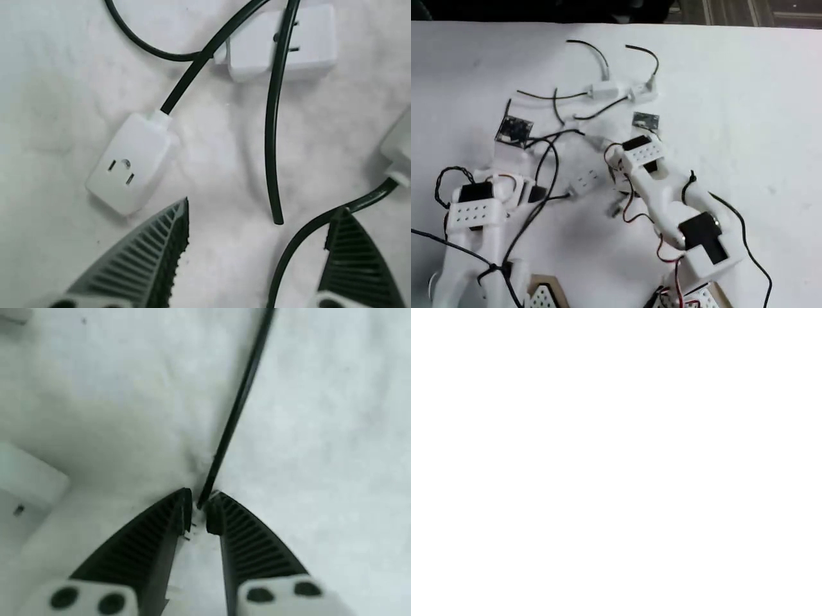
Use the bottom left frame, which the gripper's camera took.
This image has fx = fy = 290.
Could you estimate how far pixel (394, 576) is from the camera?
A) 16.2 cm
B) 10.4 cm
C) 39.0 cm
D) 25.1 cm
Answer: A
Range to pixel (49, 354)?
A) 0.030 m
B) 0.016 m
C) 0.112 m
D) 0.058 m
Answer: C
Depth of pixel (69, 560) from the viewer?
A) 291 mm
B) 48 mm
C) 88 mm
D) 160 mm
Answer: D
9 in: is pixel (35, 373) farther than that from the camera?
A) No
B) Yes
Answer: A
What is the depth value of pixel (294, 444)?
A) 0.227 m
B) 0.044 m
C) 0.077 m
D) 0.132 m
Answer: D
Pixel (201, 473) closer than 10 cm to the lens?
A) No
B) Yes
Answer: A
